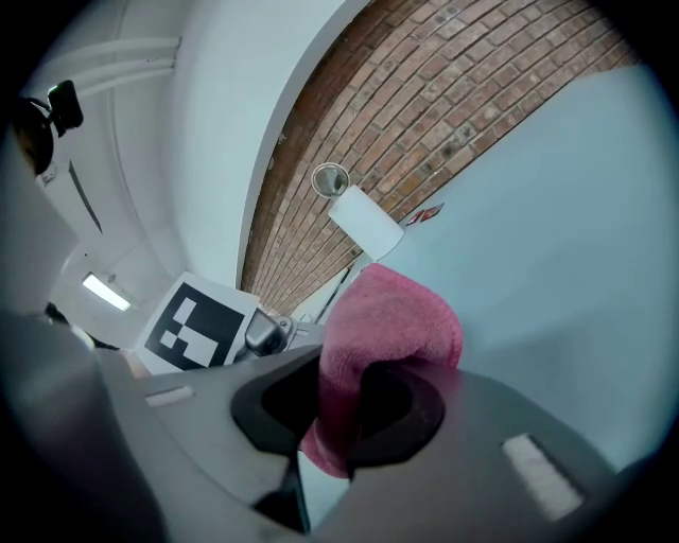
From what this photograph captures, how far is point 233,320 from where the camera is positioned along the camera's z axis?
0.298 feet

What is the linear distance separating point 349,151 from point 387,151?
5.97 inches

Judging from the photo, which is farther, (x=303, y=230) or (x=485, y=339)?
(x=303, y=230)

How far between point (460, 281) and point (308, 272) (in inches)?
40.41

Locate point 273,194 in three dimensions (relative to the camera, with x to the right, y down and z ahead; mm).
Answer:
(-405, -422, 842)

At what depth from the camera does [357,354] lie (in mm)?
70

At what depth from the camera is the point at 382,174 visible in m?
0.557

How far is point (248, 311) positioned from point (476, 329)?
18.9cm

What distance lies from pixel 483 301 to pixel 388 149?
591 millimetres

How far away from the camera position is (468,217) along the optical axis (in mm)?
241

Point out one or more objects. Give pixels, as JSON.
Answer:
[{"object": "cloth", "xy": [393, 317]}]

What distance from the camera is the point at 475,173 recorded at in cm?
32.2

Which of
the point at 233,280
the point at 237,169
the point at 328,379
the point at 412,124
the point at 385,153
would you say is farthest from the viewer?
the point at 233,280

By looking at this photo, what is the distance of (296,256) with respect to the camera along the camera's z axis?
3.520 feet

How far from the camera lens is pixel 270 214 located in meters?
0.946

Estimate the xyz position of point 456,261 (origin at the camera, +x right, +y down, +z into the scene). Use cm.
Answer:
(16.2, -0.8, 20.0)

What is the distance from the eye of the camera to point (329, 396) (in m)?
0.073

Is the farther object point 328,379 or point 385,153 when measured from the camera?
point 385,153
